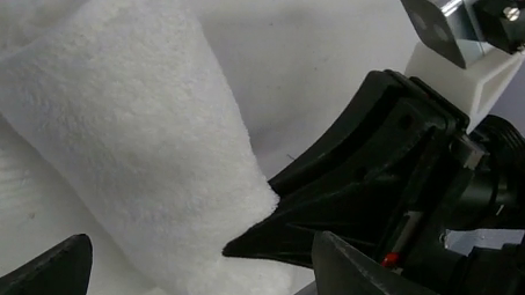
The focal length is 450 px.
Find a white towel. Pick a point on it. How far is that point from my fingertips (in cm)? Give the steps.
Where the fingertips would meet: at (202, 237), depth ≈ 14.8 cm
White towel: at (93, 58), depth ≈ 16.6 cm
Ahead = object depth - fingertip depth = 16.6 - 14.8 = 1.8 cm
Right of the fingertips ≈ -4.1 cm
Down from the fingertips ≈ -6.3 cm
Distance = sqrt(ahead^2 + right^2 + down^2) = sqrt(1.8^2 + (-4.1)^2 + (-6.3)^2) = 7.7 cm
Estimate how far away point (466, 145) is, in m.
0.200
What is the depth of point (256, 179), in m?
0.223
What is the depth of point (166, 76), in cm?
18.1
